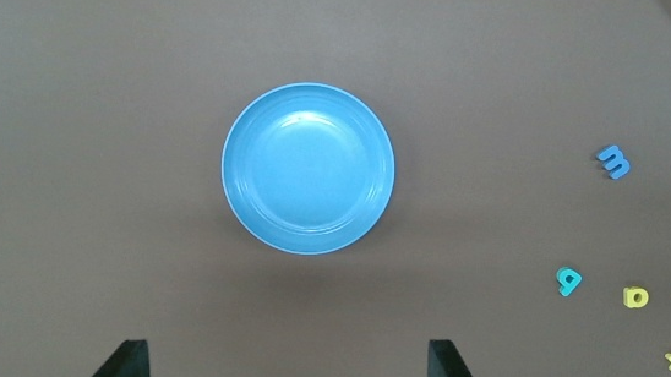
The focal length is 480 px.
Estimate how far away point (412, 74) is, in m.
0.549
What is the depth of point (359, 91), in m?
0.554
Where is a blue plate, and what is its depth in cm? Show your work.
Position in the image: (307, 169)
Opposite edges: (221, 169), (394, 169)
Span in pixels = 394 - 221 = 173 px
Real span ≈ 19.8 cm
Distance = focal length * real span / span in pixels = 480 * 19.8 / 173 = 54.9 cm
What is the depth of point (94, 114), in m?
0.567
